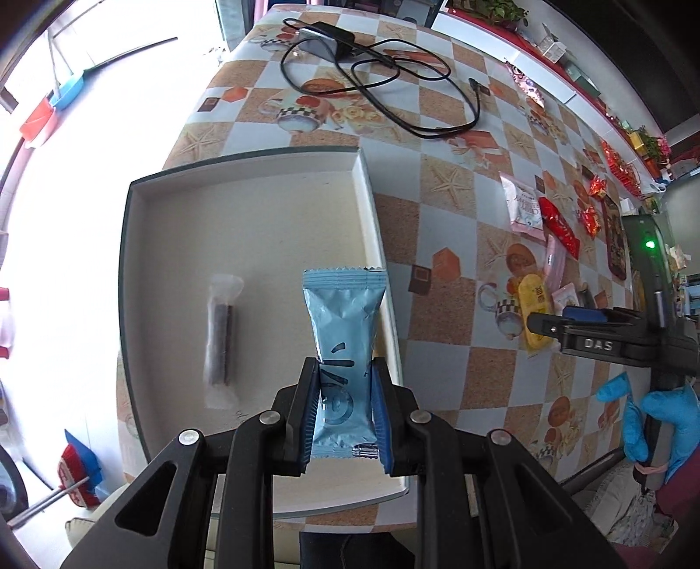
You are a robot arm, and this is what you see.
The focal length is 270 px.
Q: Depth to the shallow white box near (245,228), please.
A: 20.5 cm
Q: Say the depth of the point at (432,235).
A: 23.2 cm
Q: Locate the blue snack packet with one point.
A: (344,324)
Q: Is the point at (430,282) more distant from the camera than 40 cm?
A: No
